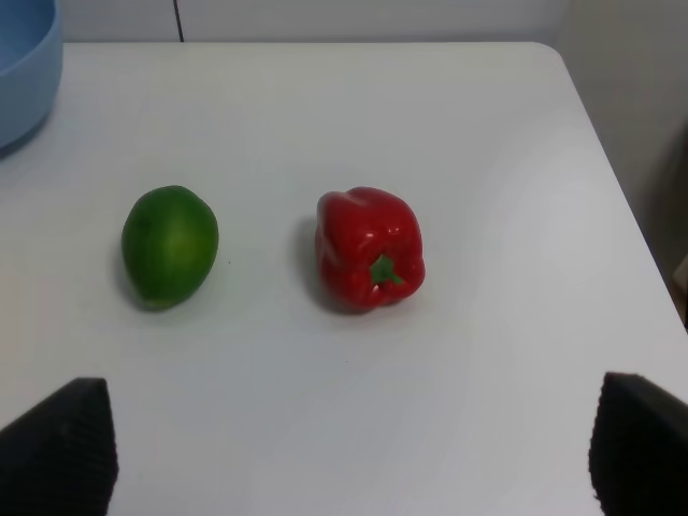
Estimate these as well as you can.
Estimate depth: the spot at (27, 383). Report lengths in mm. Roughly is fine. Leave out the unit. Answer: 417
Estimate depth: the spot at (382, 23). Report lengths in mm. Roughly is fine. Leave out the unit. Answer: 658
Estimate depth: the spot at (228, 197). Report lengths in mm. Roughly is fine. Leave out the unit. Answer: 526
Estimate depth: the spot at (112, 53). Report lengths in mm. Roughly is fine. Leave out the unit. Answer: 644
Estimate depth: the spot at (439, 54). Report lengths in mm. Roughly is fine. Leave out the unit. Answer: 656
